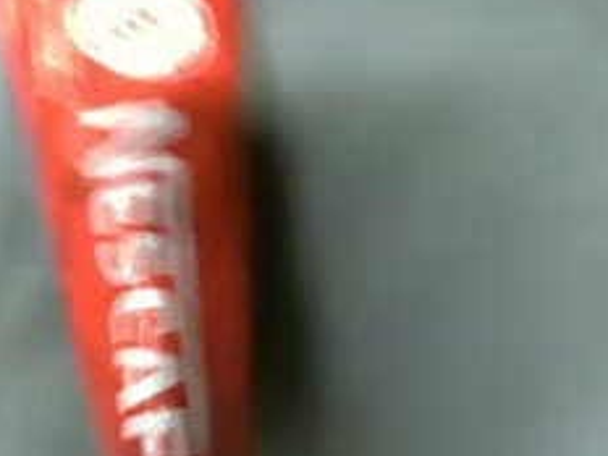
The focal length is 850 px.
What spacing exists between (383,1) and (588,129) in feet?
0.098

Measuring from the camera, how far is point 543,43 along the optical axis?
11.1cm

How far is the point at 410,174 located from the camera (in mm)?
115

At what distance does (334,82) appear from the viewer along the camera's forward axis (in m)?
0.115

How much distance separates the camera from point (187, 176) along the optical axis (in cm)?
9.8

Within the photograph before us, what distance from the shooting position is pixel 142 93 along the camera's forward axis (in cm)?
9.9

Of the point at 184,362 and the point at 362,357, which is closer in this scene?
the point at 184,362

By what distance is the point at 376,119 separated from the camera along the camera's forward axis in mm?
115

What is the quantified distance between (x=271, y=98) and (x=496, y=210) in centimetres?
3.3

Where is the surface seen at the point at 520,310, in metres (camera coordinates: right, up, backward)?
(0.028, -0.011, -0.113)

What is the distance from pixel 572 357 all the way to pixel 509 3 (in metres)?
0.045

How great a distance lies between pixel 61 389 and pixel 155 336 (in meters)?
0.040

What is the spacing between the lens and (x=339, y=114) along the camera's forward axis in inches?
4.55

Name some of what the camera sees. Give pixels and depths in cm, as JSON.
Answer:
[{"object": "red sachet", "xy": [145, 234], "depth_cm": 9.6}]

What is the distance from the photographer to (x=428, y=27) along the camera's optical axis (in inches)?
4.44

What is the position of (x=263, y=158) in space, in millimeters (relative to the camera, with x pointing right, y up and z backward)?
(-6, 9, -118)

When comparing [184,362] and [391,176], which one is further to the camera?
[391,176]
